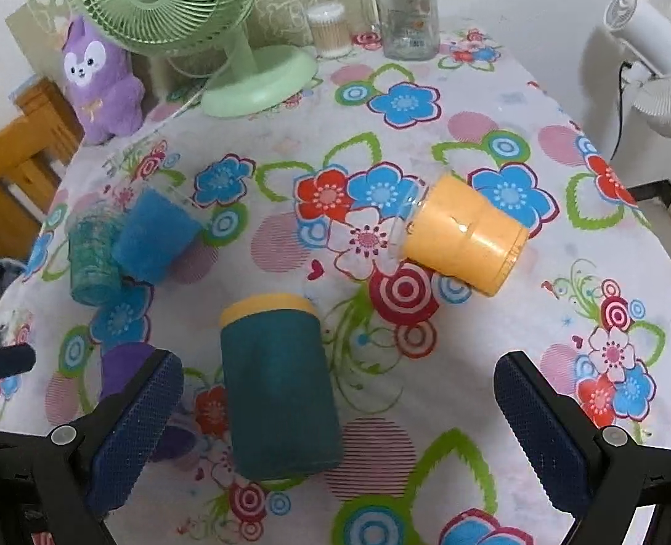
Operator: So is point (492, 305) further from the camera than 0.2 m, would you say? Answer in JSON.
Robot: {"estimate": true}
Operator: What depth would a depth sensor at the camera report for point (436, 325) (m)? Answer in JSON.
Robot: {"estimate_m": 0.257}
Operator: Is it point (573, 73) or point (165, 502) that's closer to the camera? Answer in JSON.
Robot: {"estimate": "point (165, 502)"}
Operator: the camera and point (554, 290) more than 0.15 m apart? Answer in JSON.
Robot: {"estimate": true}
